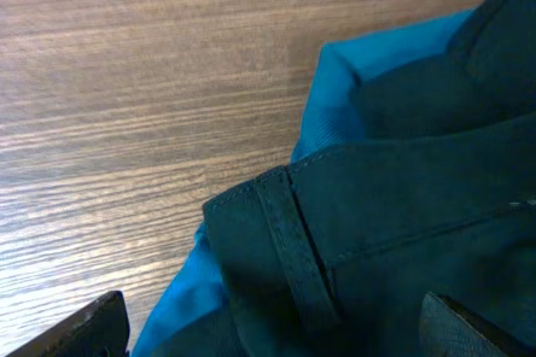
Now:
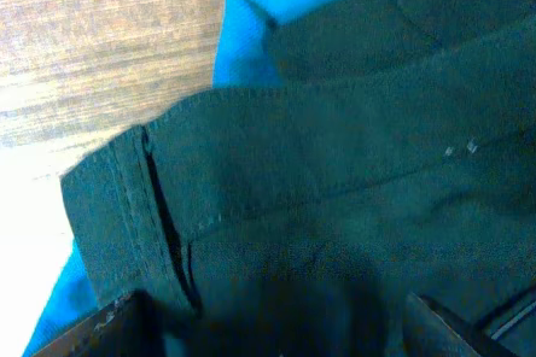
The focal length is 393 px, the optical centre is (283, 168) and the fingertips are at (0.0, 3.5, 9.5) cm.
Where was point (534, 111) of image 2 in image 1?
out of view
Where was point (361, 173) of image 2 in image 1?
[449, 218]
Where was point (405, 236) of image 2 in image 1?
[483, 273]
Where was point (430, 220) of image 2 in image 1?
[502, 260]
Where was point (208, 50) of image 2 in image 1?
[295, 92]
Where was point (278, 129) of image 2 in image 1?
[390, 179]
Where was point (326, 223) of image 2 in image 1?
[427, 259]
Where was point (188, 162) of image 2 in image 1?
[329, 202]
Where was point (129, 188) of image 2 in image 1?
[281, 220]
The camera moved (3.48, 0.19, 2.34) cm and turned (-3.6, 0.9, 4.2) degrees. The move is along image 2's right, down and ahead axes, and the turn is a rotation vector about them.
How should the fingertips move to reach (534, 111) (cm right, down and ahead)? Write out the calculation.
Match in image 1: out of view, so can't triangulate
Estimated depth ≈ 14.3 cm
Right of the camera = (x − centre x) × depth ÷ focal length = (534 − 283) × 14.3 ÷ 393 = 9.1 cm
Down from the camera = (y − centre y) × depth ÷ focal length = (111 − 168) × 14.3 ÷ 393 = -2.1 cm
Offset = (right, down, depth) − fingertips = (9.1, -2.1, 14.3) − (0.0, 3.5, 9.5) = (9.1, -5.6, 4.8) cm
Between the fingers? no
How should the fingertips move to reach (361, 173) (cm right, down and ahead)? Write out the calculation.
Match in image 1: (449, 218)
Lens distortion: small
Without the rotation = (449, 218) rotated by (3.6, -0.9, -4.2) degrees = (443, 181)
Disparity in x = 443 − 361 = 82 px
Pixels from centre = 443 − 283 = 160 px
Depth = (focal length × move right − pixels from centre × move ahead) ÷ disparity = (393 × 3.48 − 160 × 2.34) ÷ 82 = (1367.64 − 374.4) ÷ 82 = 993.24 ÷ 82 = 12.1 cm
Right of the camera = (x − centre x) × depth ÷ focal length = (361 − 283) × 12.1 ÷ 393 = 2.4 cm
Down from the camera = (y − centre y) × depth ÷ focal length = (173 − 168) × 12.1 ÷ 393 = 0.2 cm
Offset = (right, down, depth) − fingertips = (2.4, 0.2, 12.1) − (0.0, 3.5, 9.5) = (2.4, -3.3, 2.6) cm
Between the fingers? no
